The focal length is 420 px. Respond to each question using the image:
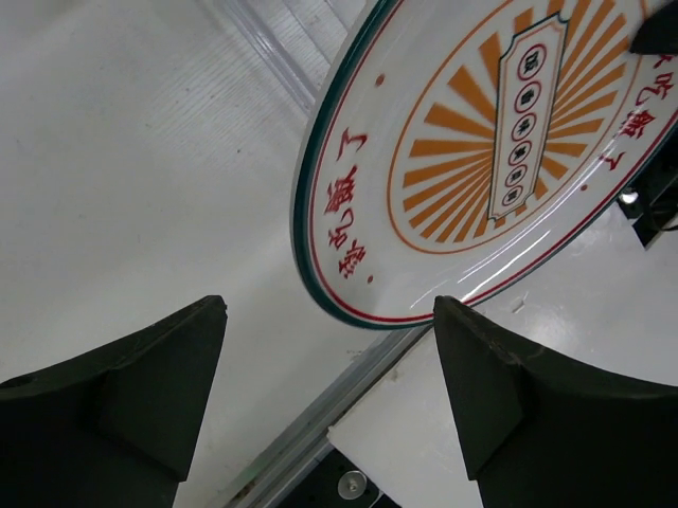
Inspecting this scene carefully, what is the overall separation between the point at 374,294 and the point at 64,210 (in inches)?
10.95

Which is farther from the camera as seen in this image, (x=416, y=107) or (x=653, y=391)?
(x=416, y=107)

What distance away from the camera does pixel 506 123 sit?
145mm

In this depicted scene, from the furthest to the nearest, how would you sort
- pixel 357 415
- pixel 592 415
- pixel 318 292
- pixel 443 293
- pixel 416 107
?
pixel 357 415, pixel 443 293, pixel 318 292, pixel 416 107, pixel 592 415

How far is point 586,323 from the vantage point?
1.548 feet

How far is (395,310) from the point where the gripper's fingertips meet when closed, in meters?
0.042

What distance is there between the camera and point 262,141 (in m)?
0.358

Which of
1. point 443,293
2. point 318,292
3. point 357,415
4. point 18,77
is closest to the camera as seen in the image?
point 318,292

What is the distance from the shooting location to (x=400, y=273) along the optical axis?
0.174 m

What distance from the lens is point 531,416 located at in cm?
7.2

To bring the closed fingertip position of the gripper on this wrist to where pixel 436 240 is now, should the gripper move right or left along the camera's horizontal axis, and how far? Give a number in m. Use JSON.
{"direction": "right", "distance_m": 0.046}

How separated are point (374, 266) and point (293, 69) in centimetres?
26.6

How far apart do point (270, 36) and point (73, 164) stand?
0.626ft

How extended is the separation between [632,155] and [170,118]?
12.51 inches

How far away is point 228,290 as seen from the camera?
14.22 inches

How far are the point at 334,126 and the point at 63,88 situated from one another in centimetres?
31.2

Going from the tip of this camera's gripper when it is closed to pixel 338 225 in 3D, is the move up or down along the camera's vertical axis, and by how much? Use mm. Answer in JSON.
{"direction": "up", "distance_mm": 27}

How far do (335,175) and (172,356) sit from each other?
0.064 meters

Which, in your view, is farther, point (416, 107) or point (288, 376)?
point (288, 376)

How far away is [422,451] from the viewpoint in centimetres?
42.7

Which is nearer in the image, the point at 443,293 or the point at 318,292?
the point at 318,292

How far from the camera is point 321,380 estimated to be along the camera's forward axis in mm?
394

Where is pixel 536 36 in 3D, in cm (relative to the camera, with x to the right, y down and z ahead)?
(5.9, -6.8, 12.4)

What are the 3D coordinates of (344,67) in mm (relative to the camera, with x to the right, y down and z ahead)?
(1, -43, 92)

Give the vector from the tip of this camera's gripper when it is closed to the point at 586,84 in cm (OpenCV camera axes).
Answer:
(9.6, -8.1, 0.1)

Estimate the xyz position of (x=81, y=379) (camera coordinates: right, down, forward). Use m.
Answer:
(-0.048, 0.022, 0.075)

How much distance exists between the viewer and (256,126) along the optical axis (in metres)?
0.355
